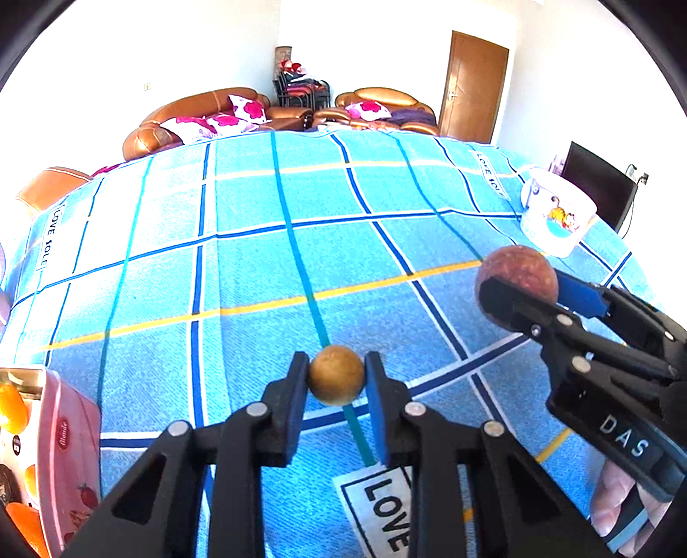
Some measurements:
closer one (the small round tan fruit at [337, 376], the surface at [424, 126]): small round tan fruit at [337, 376]
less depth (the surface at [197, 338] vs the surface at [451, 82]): surface at [197, 338]
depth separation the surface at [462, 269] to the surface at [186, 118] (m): 1.335
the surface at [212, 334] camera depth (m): 0.145
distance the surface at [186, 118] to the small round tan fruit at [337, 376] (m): 2.393
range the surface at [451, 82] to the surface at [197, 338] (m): 4.318
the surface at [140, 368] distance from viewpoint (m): 0.124
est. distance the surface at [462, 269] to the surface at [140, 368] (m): 0.248
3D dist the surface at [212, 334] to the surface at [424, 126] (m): 3.360
